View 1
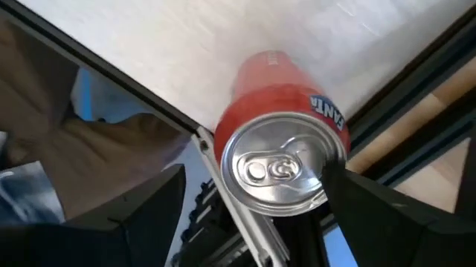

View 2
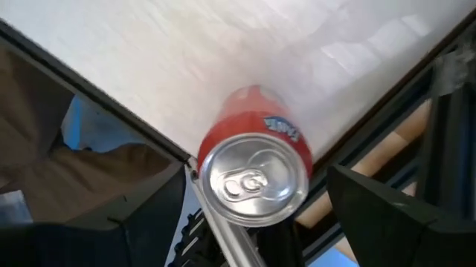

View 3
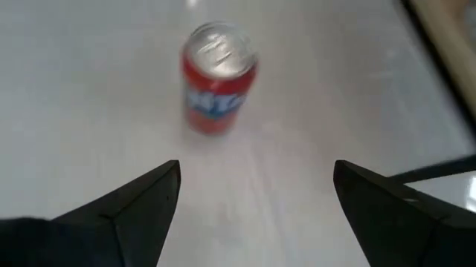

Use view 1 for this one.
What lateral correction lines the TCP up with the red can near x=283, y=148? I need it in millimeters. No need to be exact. right: 7 mm
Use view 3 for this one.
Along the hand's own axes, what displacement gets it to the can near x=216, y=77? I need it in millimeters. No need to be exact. left: 29 mm; up: 31 mm; forward: 92 mm
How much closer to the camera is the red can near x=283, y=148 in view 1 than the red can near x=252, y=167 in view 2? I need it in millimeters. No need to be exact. 26 mm
